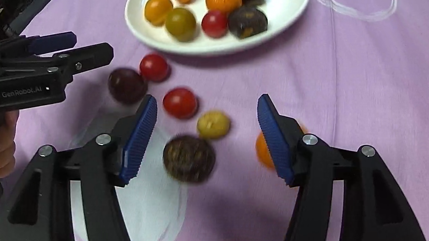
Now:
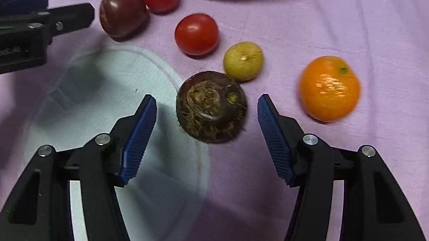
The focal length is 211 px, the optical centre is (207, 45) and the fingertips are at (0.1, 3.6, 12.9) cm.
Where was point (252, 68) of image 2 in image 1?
[216, 132]
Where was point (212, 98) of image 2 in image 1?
[184, 156]
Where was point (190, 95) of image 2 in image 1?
[170, 152]
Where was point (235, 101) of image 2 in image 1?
[201, 158]
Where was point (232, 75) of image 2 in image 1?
[202, 136]
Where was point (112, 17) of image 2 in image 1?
[117, 90]
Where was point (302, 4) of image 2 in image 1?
[275, 63]
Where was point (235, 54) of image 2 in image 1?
[204, 122]
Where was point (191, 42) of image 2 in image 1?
[175, 110]
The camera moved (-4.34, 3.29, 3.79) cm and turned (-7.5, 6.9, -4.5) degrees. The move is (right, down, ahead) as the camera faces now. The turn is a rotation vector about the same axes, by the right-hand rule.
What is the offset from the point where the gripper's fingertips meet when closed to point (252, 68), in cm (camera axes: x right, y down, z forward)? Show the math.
Match in image 1: (216, 132)
Lens distortion: small
Without the rotation = (216, 132) rotated by (7.5, -6.9, 4.5) degrees = (185, 101)
Parallax in x = 185 - 252 = -67 px
Pixels from centre = 185 - 207 = -22 px
Depth = (focal length × move right - pixels from centre × move ahead) / parallax = (211 × (-4.34) - (-22) × 3.79) / (-67) = (-915.74 - (-83.38)) / (-67) = -832.36 / (-67) = 12.4 cm
Right of the camera = (x - centre x) × depth / focal length = (252 - 207) × 12.4 / 211 = 2.6 cm
Down from the camera = (y - centre y) × depth / focal length = (68 - 45) × 12.4 / 211 = 1.4 cm
Offset = (right, down, depth) - fingertips = (2.6, 1.4, 12.4) - (0.1, 3.6, 12.9) = (2.5, -2.2, -0.5) cm
Between the fingers? no
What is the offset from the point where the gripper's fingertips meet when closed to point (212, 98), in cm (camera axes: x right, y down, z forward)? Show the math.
Match in image 1: (184, 156)
Lens distortion: significant, but it mostly cancels in the depth
Without the rotation = (184, 156) rotated by (7.5, -6.9, 4.5) degrees = (153, 122)
Parallax in x = 153 - 212 = -59 px
Pixels from centre = 153 - 207 = -54 px
Depth = (focal length × move right - pixels from centre × move ahead) / parallax = (211 × (-4.34) - (-54) × 3.79) / (-59) = (-915.74 - (-204.66)) / (-59) = -711.08 / (-59) = 12.1 cm
Right of the camera = (x - centre x) × depth / focal length = (212 - 207) × 12.1 / 211 = 0.3 cm
Down from the camera = (y - centre y) × depth / focal length = (98 - 45) × 12.1 / 211 = 3.0 cm
Offset = (right, down, depth) - fingertips = (0.3, 3.0, 12.1) - (0.1, 3.6, 12.9) = (0.2, -0.6, -0.8) cm
Between the fingers? yes
